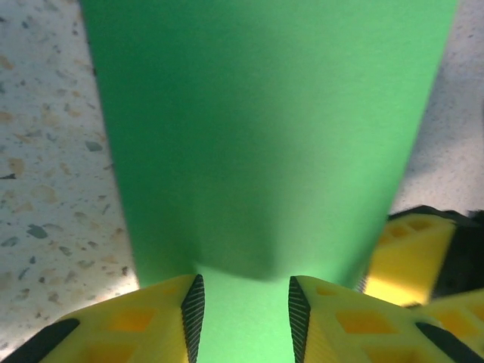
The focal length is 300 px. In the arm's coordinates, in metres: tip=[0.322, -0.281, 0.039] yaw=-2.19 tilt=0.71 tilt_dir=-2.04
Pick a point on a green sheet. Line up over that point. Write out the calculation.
Green sheet: pixel (262, 119)
Spot straight below the gripper: (210, 259)
Error right in the picture ≈ 0.022 m
Error up in the picture ≈ 0.049 m
Picture right, in the arm's axes = (cos(yaw), sin(yaw)) = (cos(-2.19), sin(-2.19)) = (-0.580, -0.814)
Picture up, in the arm's axes = (-sin(yaw), cos(yaw)) = (0.814, -0.580)
Move = error right × picture right + error up × picture up = 0.022 × (-0.580, -0.814) + 0.049 × (0.814, -0.580) = (0.027, -0.046) m
Goal = tip + move = (0.322, -0.281) + (0.027, -0.046) = (0.349, -0.327) m
Distance to move = √(0.027² + (-0.046)²) = 0.053 m
Lined up to begin with (within 0.02 m)? 0.053 ≥ 0.02, so no
